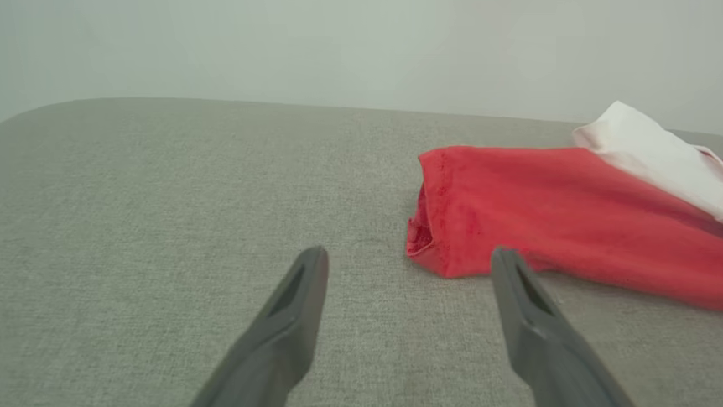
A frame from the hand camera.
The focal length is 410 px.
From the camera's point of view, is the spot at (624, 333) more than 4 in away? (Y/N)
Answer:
Y.
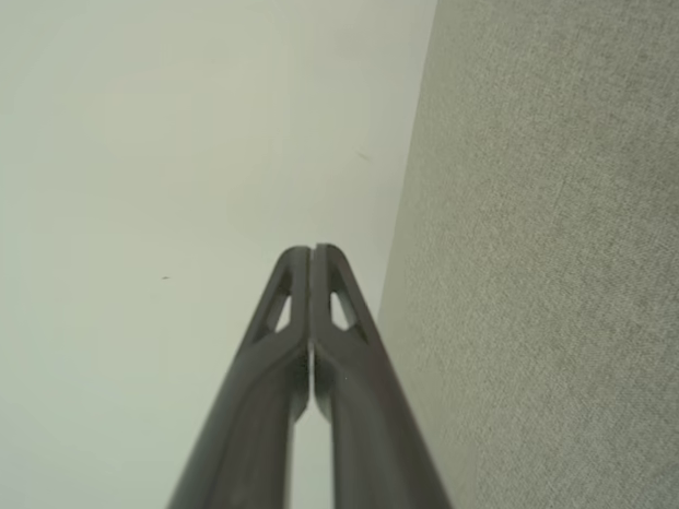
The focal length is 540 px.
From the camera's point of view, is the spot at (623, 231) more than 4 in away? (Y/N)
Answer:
Y.
